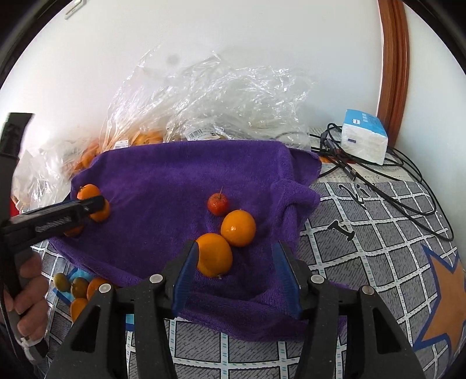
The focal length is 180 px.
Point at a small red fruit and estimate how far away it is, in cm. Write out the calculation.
Position in the image: (218, 203)
Endpoints: (206, 204), (229, 204)
Size in pixels = 229 - 206 = 23 px
Physical size ≈ 2.3 cm
Depth = focal length · physical size / size in pixels = 180 · 2.3 / 23 = 18.0 cm
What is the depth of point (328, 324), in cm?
4.5
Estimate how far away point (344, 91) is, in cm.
31.1
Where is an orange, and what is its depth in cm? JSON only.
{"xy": [215, 254], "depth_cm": 12.9}
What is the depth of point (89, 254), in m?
0.15
